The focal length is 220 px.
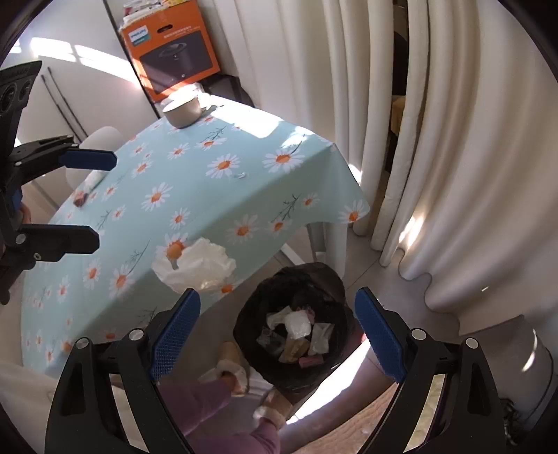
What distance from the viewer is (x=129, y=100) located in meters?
0.94

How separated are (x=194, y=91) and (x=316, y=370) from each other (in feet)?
4.42

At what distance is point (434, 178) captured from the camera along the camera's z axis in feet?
1.65

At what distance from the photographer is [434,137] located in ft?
1.19

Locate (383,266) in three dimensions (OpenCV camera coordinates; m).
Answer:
(0.509, 0.155, 0.899)

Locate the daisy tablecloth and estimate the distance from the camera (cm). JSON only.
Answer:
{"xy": [209, 196], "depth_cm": 29.9}

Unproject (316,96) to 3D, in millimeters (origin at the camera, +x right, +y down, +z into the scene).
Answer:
(153, -488, 650)

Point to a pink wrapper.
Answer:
(80, 199)

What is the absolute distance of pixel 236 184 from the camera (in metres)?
0.30

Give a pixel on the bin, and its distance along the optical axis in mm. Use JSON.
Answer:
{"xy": [300, 276], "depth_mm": 483}

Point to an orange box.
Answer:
(171, 45)

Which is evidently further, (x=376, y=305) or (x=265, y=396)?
(x=265, y=396)

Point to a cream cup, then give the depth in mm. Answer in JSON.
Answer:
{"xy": [181, 110], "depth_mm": 425}

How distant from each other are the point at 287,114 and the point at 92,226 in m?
0.90

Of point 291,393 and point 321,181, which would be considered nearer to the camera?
point 321,181

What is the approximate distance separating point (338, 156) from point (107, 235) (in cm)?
43.6

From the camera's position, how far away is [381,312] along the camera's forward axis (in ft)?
0.28

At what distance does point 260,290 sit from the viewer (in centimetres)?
48.3

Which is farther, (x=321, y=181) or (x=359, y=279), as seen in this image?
(x=359, y=279)

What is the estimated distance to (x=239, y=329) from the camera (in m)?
0.45

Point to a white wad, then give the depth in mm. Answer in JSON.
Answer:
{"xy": [92, 178], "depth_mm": 429}

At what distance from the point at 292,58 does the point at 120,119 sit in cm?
114.3

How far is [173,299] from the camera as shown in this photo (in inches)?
12.16
